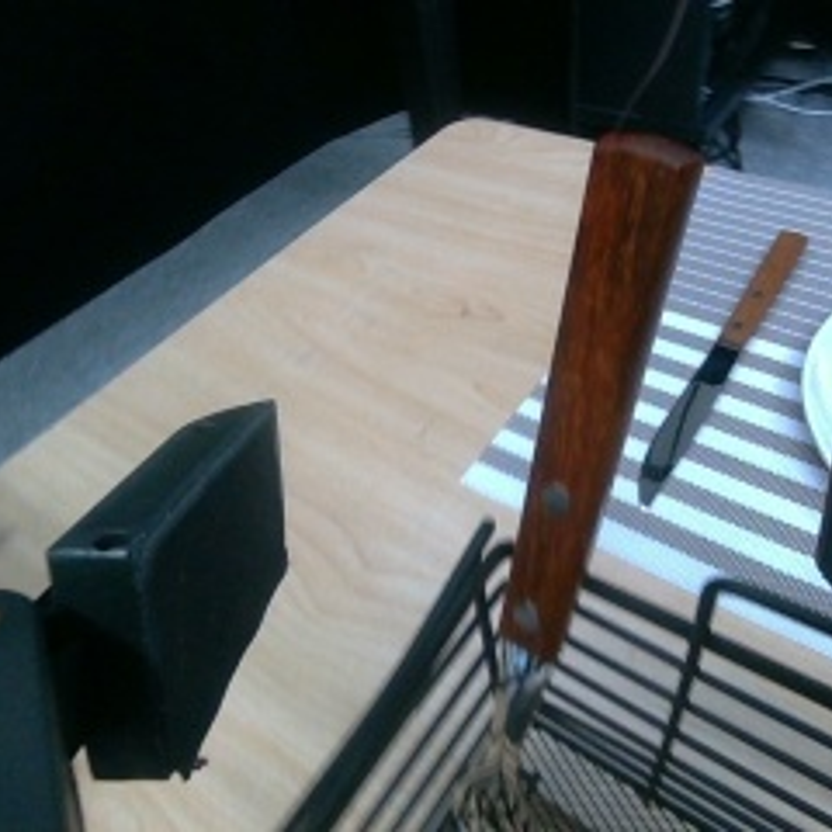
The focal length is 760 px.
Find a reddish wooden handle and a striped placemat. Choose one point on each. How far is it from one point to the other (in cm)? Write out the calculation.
Reddish wooden handle: pixel (643, 164), depth ≈ 11.0 cm
Striped placemat: pixel (729, 521), depth ≈ 30.4 cm
Difference in the image plane ≈ 11.1 cm
Depth difference = 30.4 − 11.0 = 19.4 cm
Distance = √(difference in the image plane² + depth difference²) = √(11.1² + 19.4²) = 22.4 cm
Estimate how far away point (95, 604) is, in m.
0.065
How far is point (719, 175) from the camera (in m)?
0.490
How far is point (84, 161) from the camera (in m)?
1.147
